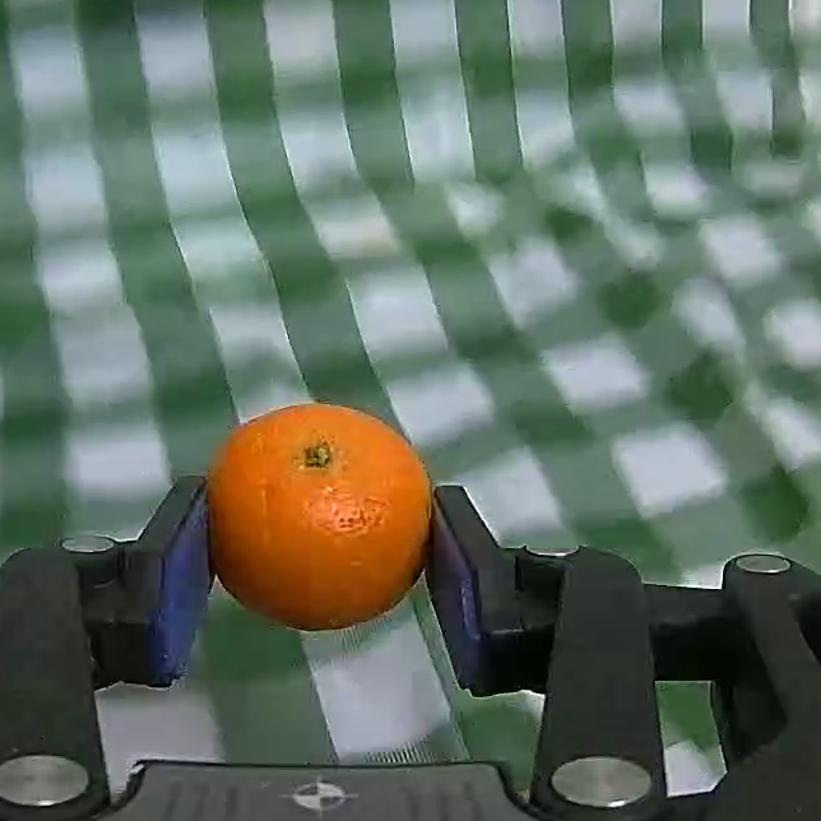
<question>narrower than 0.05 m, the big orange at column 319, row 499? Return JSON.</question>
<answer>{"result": true}</answer>
